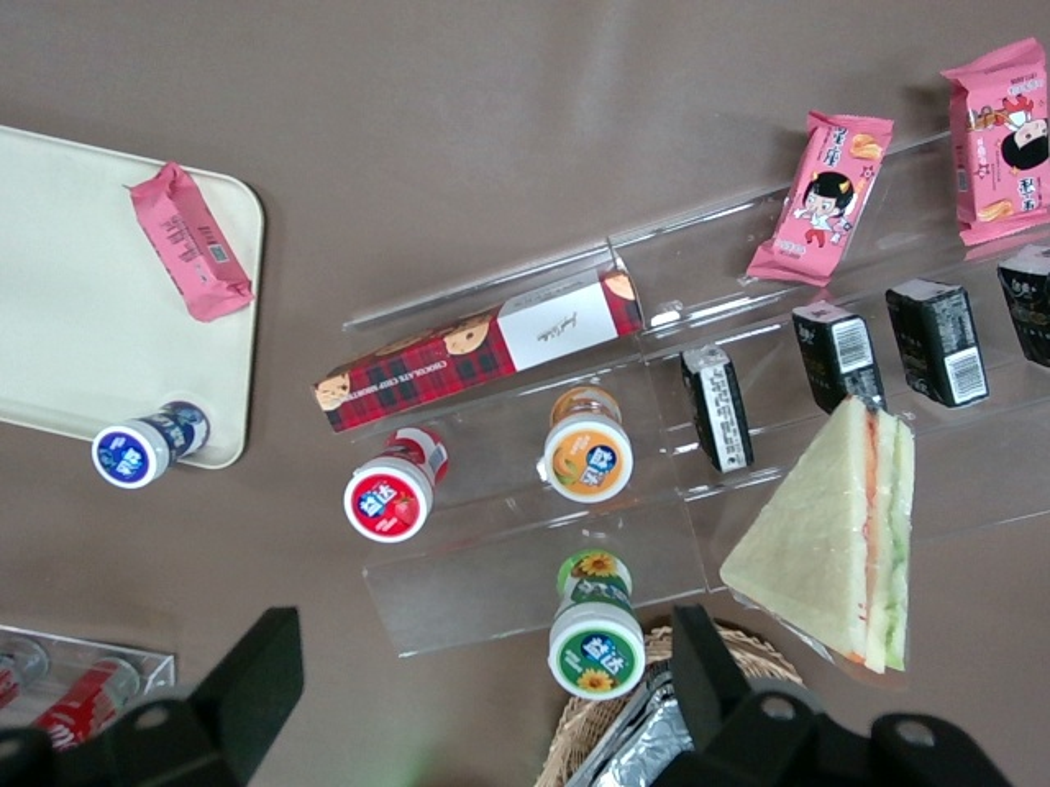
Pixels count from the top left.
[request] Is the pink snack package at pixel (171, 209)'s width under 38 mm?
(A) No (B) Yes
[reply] A
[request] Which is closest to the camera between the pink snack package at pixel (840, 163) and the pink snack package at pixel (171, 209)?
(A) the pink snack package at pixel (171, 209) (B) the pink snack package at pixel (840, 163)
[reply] B
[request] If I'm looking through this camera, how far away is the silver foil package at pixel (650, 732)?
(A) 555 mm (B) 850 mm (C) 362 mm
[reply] A
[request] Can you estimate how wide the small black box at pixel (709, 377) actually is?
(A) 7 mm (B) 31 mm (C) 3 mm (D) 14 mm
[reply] B
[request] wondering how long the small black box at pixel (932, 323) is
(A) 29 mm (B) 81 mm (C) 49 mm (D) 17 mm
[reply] B
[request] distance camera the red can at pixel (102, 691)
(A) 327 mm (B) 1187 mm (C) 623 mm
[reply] C
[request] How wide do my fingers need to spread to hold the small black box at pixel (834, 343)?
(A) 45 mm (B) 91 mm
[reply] A
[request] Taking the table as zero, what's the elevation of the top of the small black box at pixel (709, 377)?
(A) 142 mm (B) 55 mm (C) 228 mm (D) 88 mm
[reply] A
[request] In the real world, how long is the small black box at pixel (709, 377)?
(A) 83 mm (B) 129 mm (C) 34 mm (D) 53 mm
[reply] A
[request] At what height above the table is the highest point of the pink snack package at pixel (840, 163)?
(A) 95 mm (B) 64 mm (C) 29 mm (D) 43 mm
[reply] B
